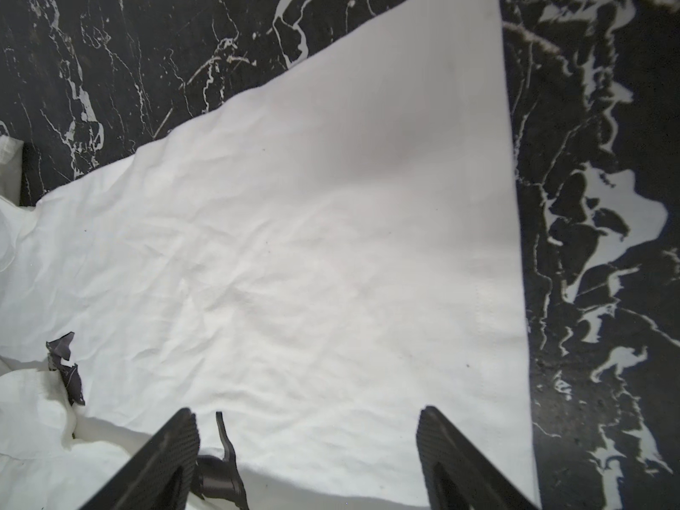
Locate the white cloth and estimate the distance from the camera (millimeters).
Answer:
(287, 221), 180 millimeters

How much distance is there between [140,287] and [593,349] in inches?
11.79

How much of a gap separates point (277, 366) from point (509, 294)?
0.147 meters

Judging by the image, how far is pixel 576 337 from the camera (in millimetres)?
148

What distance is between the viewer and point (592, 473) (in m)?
0.154

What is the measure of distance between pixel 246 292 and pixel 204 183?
0.078 m

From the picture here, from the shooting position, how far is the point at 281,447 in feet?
0.673

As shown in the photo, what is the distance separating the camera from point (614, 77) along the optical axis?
5.20 inches

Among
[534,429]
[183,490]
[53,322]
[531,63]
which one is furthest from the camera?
[53,322]

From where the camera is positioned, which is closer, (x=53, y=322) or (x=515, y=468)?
(x=515, y=468)

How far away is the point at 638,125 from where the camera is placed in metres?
0.132

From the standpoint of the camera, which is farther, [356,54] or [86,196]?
[86,196]

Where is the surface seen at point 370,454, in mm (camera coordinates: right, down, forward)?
(19, 120, 186)

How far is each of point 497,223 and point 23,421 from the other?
1.763 ft

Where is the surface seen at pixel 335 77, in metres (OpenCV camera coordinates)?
(-0.004, -0.092, 0.161)

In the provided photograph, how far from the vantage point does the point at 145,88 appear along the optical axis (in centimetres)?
19.9

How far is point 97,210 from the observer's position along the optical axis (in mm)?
229

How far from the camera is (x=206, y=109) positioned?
187 mm
